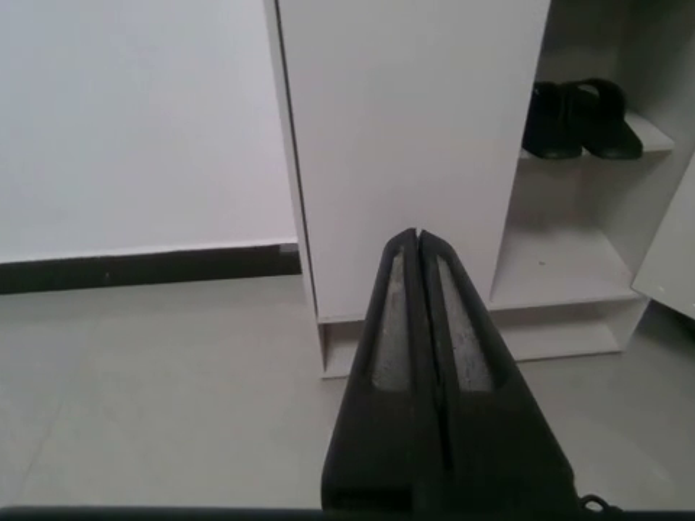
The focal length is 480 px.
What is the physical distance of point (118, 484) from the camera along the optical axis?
0.616 meters

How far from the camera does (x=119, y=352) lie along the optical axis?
0.770 m

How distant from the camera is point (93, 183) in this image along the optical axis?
75.7 cm

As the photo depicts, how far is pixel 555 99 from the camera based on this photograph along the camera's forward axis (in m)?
0.611

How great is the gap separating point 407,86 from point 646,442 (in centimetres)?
57.0

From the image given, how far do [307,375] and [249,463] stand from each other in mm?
148

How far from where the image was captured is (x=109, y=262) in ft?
2.757

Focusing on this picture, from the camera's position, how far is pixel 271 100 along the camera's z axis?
685mm

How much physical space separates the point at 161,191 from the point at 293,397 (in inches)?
15.11

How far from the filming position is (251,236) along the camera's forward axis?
83.3cm

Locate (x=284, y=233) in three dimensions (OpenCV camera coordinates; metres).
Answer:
(-0.108, -0.046, 0.832)

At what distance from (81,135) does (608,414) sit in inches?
33.65

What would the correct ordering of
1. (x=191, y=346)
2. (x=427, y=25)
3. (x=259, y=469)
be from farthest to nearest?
1. (x=191, y=346)
2. (x=259, y=469)
3. (x=427, y=25)

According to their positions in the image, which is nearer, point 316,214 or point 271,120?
point 316,214

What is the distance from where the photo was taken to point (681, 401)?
2.144 ft

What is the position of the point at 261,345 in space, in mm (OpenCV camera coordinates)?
(-136, 135, 762)

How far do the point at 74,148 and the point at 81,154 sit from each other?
12mm

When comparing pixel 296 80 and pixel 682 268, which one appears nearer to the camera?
pixel 296 80

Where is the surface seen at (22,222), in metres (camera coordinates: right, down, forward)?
(-0.520, -0.061, 0.793)

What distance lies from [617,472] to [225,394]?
1.794 ft

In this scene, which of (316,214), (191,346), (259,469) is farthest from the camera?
(191,346)

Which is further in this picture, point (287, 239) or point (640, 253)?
point (287, 239)

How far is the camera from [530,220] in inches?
29.92
